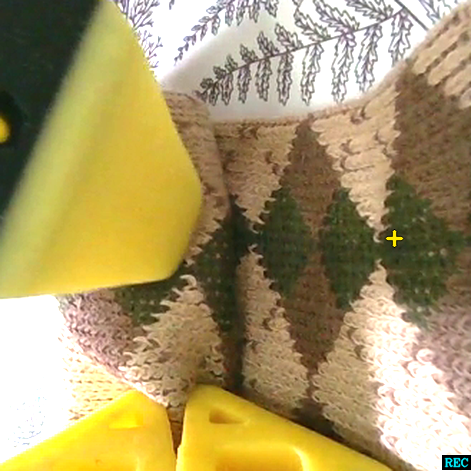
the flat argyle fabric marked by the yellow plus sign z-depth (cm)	6.7
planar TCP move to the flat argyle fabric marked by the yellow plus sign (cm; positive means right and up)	[+2.6, +4.0]
